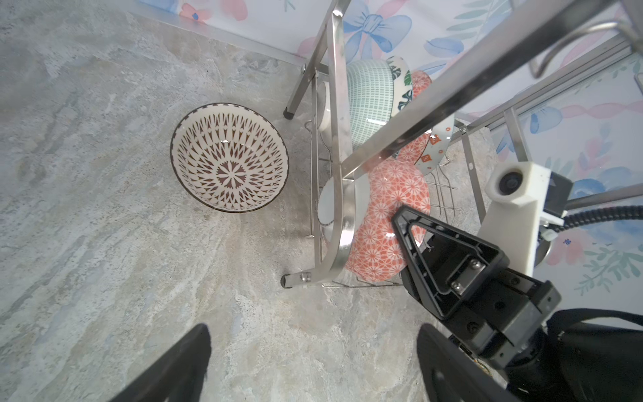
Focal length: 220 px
### From the camera, how far is the spot at pixel <388, 69> (cm)?
~22.9 cm

### At what distance from the camera does the brown lattice bowl located at <229, 156> appear (cm)?
~27.3 cm

### In three-dimensional space, how far apart are the spot at pixel <187, 209> and the brown lattice bowl located at <229, 156> (cm)?
~7.4 cm

